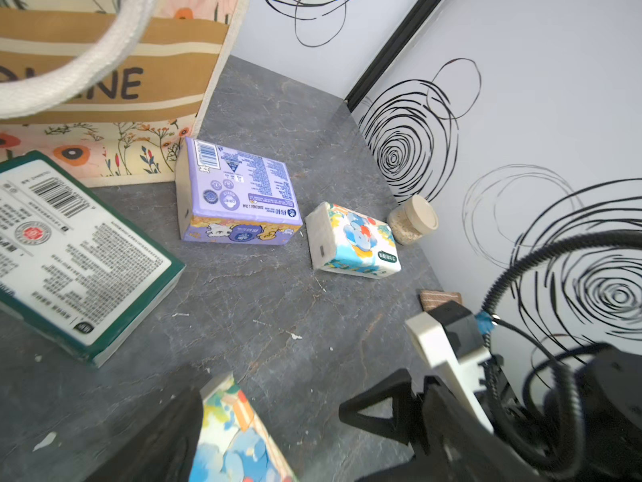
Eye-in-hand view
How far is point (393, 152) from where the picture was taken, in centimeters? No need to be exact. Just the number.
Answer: 74
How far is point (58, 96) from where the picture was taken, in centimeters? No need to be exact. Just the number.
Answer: 13
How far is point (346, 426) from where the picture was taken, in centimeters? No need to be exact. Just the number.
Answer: 32
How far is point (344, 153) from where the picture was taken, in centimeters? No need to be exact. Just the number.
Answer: 62
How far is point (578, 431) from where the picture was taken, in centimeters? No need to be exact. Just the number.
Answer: 18
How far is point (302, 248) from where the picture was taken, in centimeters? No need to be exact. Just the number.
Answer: 41
